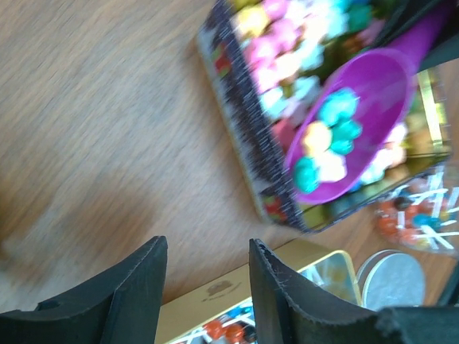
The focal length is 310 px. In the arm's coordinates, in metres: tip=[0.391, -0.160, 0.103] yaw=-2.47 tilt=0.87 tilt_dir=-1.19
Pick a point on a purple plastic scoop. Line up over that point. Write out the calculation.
Purple plastic scoop: pixel (379, 75)
Going straight down, the gripper lands at: (172, 223)
Gap right in the picture: about 0.140 m
Gap up in the picture: about 0.110 m
Picture right, in the arm's axes = (cos(yaw), sin(yaw)) = (cos(-2.47), sin(-2.47)) = (-0.783, -0.622)
Picture up, in the arm's axes = (-sin(yaw), cos(yaw)) = (0.622, -0.783)
Move = gap right * picture right + gap up * picture up = 0.140 * (-0.783, -0.622) + 0.110 * (0.622, -0.783) = (-0.041, -0.173) m
Goal = tip + move = (0.391, -0.160) + (-0.041, -0.173) = (0.350, -0.333) m
Length of the move = sqrt((-0.041)^2 + (-0.173)^2) = 0.178 m
Lined up before moving (within 0.02 m)? 0.178 >= 0.02, so no
